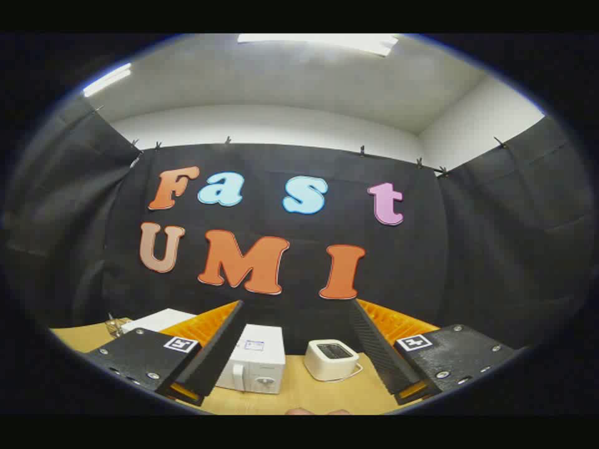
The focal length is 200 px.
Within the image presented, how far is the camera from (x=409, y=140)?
1.769 metres

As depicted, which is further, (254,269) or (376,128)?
(376,128)

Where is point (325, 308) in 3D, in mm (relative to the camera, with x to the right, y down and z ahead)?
(115, 426, 823)

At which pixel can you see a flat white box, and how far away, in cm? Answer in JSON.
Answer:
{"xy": [157, 319], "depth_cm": 47.5}

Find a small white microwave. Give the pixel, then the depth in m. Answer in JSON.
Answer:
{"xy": [257, 368], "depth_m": 0.329}

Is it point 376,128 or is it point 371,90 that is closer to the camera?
point 371,90

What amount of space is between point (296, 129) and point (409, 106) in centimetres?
119.1

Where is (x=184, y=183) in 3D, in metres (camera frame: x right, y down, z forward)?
(-0.643, -0.269, 0.995)

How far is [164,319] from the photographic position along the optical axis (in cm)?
49.4

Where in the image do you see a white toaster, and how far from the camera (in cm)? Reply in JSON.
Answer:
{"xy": [332, 358], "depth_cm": 52.2}

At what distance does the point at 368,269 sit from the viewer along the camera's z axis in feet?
2.912

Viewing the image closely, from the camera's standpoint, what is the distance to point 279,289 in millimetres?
841

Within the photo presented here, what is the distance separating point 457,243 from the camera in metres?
0.875

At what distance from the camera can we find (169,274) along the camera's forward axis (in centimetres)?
82.8

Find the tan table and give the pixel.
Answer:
(326, 393)

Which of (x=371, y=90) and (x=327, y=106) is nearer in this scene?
(x=371, y=90)

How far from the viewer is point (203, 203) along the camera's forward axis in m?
0.957

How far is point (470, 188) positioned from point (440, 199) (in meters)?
0.231

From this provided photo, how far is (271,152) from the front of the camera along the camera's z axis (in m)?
1.078

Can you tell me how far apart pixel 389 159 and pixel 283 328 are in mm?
1215

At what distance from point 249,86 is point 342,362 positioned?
233.3 centimetres
